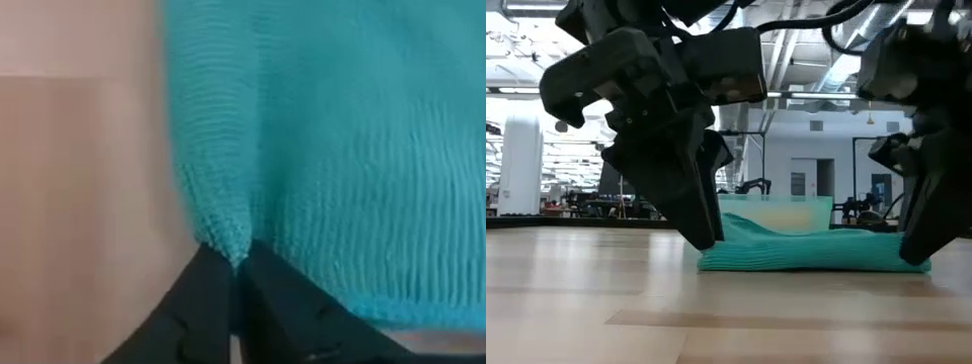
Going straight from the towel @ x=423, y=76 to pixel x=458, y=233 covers 41 mm.
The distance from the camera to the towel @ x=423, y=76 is 138 mm.
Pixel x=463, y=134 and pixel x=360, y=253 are 42 mm apart.
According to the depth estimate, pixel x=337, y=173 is 126 mm from the camera.
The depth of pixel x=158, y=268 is 122 mm.
